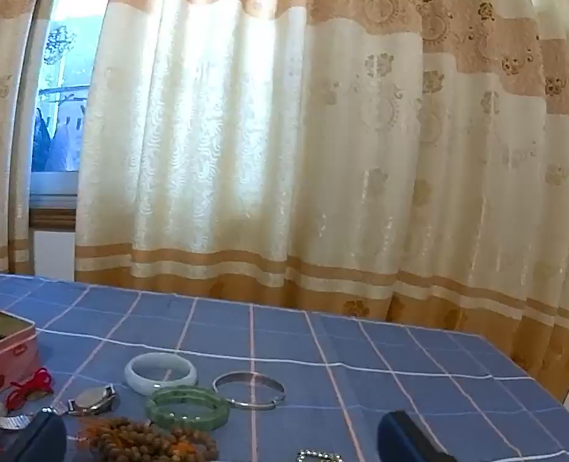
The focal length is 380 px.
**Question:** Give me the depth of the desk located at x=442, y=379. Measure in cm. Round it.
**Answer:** That's 43 centimeters.

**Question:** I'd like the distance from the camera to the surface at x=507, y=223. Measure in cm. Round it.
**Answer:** Close to 104 centimeters.

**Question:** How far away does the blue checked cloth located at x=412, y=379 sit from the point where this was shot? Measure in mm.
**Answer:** The camera is 420 millimeters from the blue checked cloth located at x=412, y=379.

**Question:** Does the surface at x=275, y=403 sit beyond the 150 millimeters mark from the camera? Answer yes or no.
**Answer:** yes

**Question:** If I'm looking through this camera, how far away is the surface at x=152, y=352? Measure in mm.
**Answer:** Estimated at 384 millimeters.

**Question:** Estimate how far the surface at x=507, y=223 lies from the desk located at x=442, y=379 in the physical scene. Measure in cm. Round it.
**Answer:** It's about 83 centimeters.

